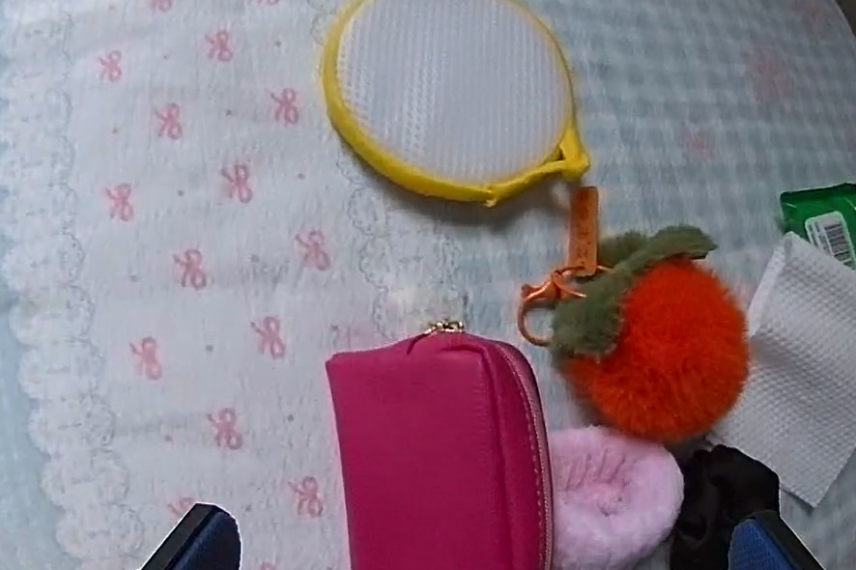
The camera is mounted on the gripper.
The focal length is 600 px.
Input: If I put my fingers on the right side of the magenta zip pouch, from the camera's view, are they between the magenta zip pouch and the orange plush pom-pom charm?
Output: yes
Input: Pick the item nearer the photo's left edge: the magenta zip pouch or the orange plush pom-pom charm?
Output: the magenta zip pouch
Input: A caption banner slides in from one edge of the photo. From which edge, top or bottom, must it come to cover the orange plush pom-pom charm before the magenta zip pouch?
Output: top
